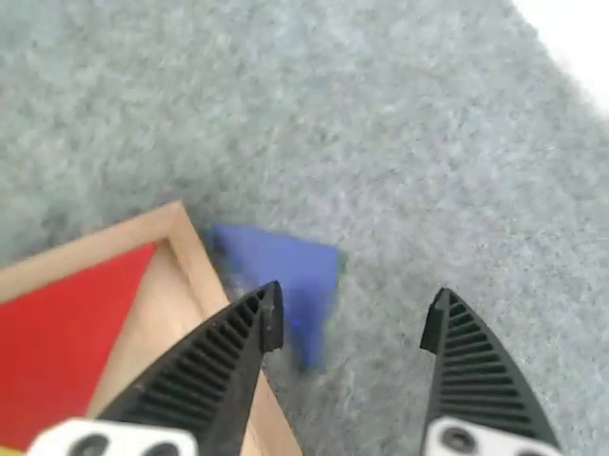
The surface at <70, 365> appears at a camera distance of 0.13 metres.
The surface at <262, 79> appears at a camera distance of 0.19 metres.
The surface at <352, 226> appears at a camera distance of 0.18 metres.
